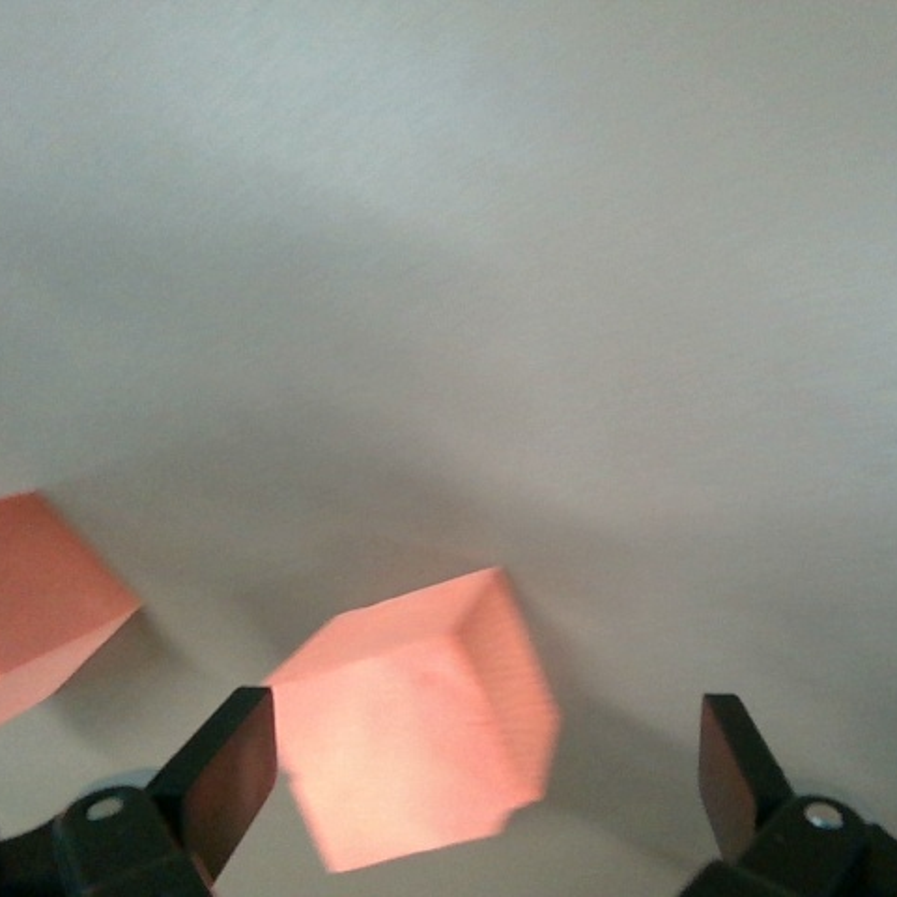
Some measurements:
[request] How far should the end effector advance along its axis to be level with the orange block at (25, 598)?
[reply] Approximately 2.8in.
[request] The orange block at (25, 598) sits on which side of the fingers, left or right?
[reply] Left, as far as I can tell.
